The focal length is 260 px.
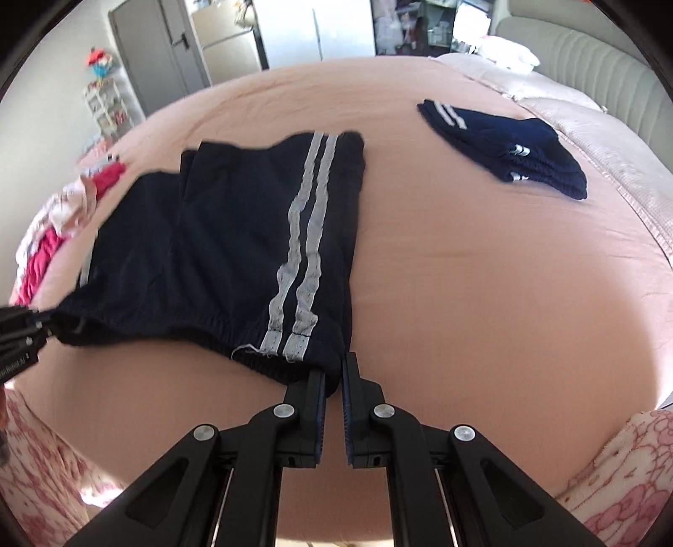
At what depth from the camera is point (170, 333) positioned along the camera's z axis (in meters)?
0.160

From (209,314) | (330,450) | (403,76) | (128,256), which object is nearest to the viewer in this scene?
(330,450)

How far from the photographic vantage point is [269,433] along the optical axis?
0.219 feet

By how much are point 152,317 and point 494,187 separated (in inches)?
13.40

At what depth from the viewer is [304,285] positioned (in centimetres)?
15.6

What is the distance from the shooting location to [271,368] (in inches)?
5.48

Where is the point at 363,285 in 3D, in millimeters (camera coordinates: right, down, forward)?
(18, -4, 180)

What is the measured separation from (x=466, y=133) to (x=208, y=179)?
322 millimetres

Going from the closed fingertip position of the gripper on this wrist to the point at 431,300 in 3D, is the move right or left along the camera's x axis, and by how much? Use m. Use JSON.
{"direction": "right", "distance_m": 0.063}

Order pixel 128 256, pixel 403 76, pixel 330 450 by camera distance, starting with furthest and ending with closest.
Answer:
1. pixel 403 76
2. pixel 128 256
3. pixel 330 450

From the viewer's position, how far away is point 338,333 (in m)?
0.137

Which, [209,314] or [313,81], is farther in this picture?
[313,81]

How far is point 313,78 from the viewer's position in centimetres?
57.5

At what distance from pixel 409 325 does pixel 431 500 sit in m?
0.124

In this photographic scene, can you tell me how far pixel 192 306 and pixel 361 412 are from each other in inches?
5.55

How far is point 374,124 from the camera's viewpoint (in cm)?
32.6

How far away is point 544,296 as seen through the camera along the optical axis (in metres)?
0.155

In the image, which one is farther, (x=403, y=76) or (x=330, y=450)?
(x=403, y=76)

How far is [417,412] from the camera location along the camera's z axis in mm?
131

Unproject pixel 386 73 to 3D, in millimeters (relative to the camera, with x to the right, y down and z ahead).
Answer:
(145, -627, 550)

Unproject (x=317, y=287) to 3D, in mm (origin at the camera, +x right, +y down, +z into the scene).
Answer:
(-11, -2, 155)

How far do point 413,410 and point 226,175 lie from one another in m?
0.258

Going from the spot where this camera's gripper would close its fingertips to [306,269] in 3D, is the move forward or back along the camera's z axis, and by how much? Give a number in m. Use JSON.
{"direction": "forward", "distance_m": 0.035}

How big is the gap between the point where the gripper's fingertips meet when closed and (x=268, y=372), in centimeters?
4.3

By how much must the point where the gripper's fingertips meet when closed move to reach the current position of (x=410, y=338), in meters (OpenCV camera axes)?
(0.045, -0.007, 0.027)

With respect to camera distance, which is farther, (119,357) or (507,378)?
(119,357)

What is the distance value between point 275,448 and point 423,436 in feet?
0.139
